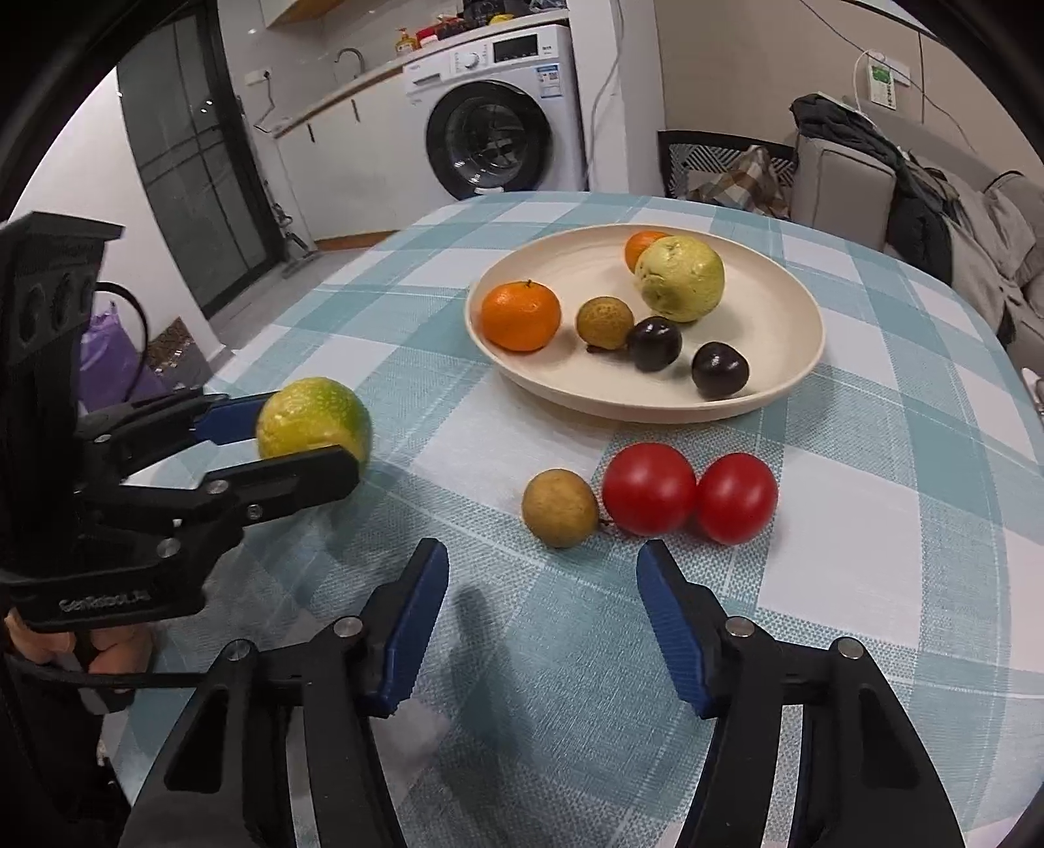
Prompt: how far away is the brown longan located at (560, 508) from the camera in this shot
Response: ~12.5 centimetres

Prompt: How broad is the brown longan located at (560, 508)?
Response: ~2.4 centimetres

